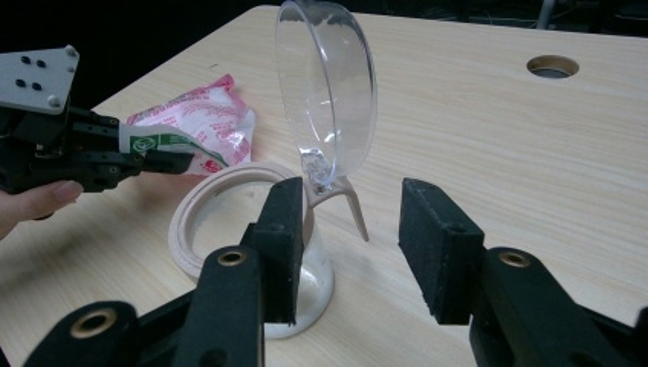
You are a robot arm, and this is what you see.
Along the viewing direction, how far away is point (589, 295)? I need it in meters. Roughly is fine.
0.21
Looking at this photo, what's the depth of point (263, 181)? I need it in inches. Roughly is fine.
8
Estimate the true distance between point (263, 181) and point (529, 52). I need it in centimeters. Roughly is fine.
37
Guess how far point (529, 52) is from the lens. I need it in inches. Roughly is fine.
16
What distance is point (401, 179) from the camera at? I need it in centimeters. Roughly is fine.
30
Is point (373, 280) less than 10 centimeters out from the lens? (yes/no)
no
